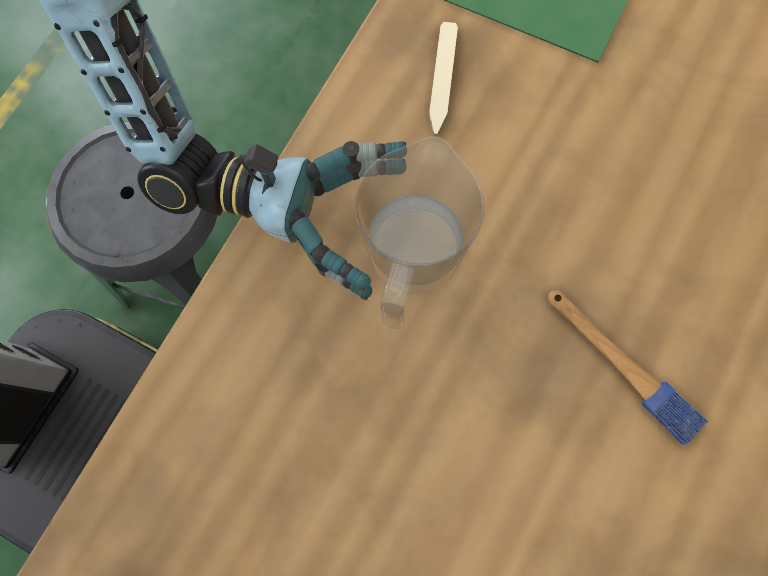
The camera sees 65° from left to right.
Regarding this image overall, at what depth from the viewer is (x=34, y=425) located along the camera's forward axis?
117.7 cm

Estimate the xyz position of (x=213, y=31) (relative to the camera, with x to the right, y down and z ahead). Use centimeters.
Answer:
(-49.1, -73.8, 172.0)

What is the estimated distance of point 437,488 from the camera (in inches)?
24.54

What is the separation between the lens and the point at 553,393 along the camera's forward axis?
64.7cm

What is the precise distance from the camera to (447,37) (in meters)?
0.760

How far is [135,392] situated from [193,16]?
1.436m

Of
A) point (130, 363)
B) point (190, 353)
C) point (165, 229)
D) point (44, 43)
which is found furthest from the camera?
point (44, 43)

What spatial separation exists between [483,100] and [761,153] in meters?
0.339

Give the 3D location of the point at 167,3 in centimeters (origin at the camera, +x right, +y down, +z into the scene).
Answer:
(-63.3, -83.2, 174.8)

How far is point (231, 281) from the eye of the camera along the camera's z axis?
0.686 m

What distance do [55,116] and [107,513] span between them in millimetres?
1399

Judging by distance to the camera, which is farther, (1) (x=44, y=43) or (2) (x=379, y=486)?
(1) (x=44, y=43)

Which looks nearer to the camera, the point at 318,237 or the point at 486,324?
the point at 318,237

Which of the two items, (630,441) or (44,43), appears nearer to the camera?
(630,441)

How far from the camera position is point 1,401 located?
3.456 feet

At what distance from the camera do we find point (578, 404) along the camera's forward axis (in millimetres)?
644

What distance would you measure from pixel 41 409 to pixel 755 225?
1.248m

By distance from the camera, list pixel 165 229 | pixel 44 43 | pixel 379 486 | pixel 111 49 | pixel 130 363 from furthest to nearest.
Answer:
pixel 44 43 → pixel 130 363 → pixel 165 229 → pixel 379 486 → pixel 111 49

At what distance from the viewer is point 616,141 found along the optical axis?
28.57 inches

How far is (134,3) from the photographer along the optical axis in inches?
20.60

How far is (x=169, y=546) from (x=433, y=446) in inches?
11.42

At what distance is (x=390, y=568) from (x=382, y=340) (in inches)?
9.19

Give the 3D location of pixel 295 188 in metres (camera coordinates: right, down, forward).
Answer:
(-0.088, -0.099, 0.593)
